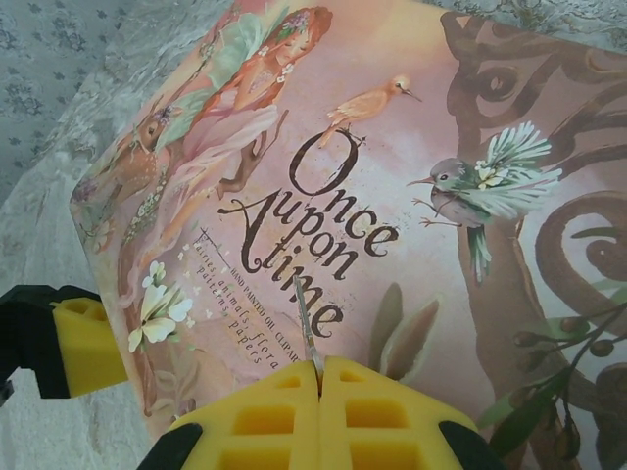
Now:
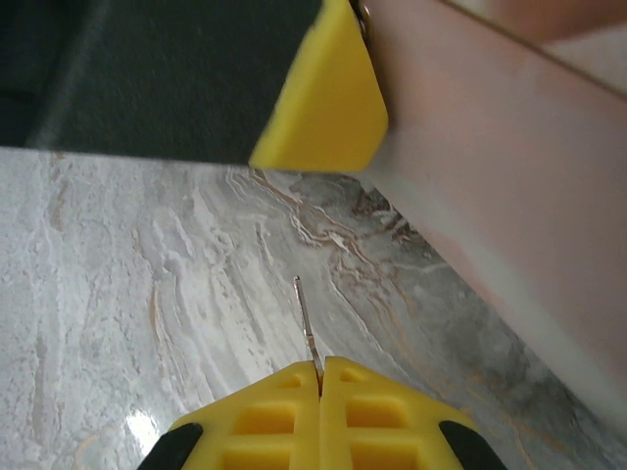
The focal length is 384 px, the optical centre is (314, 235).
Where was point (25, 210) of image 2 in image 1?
[74, 435]
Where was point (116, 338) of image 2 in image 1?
out of view
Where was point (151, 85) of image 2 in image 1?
out of view
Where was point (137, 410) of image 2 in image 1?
out of view
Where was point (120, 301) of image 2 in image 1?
out of view
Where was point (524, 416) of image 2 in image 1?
out of view
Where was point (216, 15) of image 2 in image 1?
out of view
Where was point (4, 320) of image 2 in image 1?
out of view
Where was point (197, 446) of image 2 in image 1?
on the gripper
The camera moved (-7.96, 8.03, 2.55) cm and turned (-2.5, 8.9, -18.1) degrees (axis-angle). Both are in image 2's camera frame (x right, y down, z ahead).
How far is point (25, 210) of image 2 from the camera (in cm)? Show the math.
Same point in image 1: (74, 435)
Lens distortion: small
Without the rotation = (74, 435) rotated by (2.5, -8.9, 18.1) degrees = (-69, 336)
Shift in y = 336 − 210 = 126 px
Pixels from centre = 336 − 235 = 101 px
Depth = (focal length × move down − pixels from centre × move ahead) ÷ shift = (384 × 8.03 − 101 × 2.55) ÷ 126 = (3083.52 − 257.55) ÷ 126 = 2825.97 ÷ 126 = 22.4 cm
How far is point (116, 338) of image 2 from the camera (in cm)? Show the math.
Same point in image 1: out of view, so can't triangulate
Depth ≈ 16.6 cm
